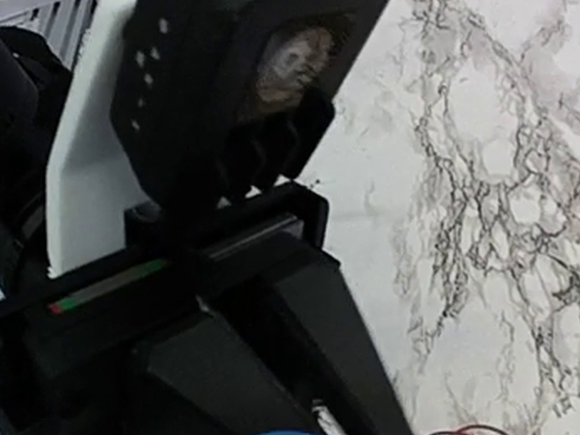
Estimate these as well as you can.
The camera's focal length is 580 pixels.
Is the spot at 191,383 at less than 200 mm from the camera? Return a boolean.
true
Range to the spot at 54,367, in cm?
approx. 10.0 cm
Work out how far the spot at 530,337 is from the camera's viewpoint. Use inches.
approx. 12.7 in
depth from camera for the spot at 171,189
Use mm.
approx. 95 mm
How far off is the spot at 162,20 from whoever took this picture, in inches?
approx. 3.1 in
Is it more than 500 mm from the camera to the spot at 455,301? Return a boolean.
false
